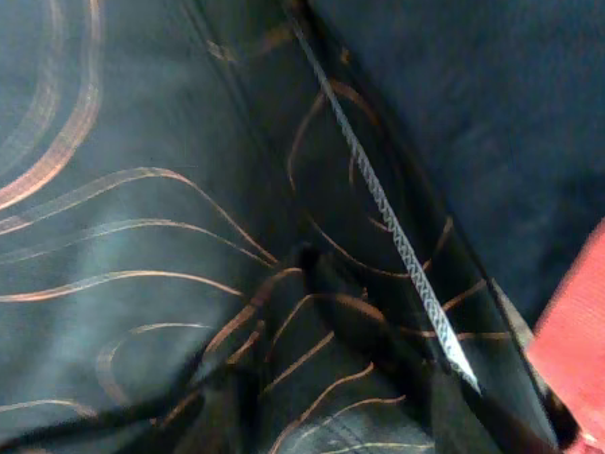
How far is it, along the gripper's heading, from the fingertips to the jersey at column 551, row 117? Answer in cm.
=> 1.4cm.
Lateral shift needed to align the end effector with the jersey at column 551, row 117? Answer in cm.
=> Right by 4.2cm.
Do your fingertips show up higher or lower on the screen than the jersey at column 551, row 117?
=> Lower.
